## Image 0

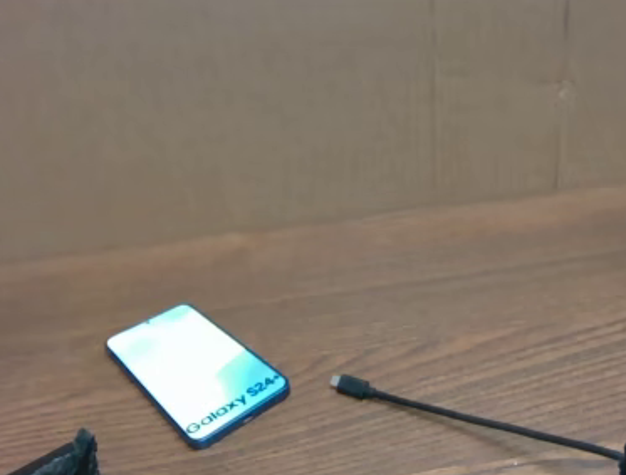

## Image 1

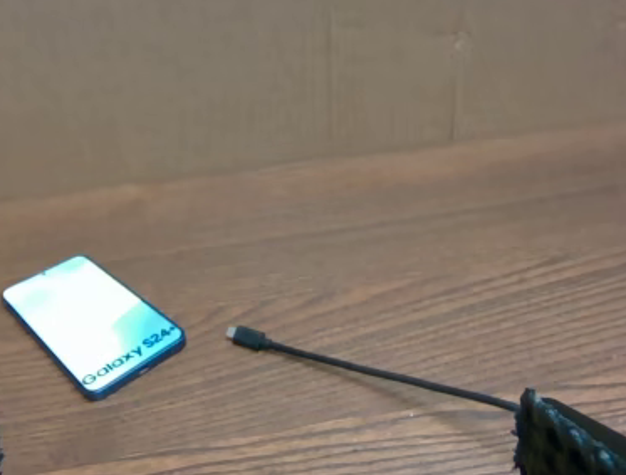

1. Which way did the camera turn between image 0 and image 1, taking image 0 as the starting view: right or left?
right
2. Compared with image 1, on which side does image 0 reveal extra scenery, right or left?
left
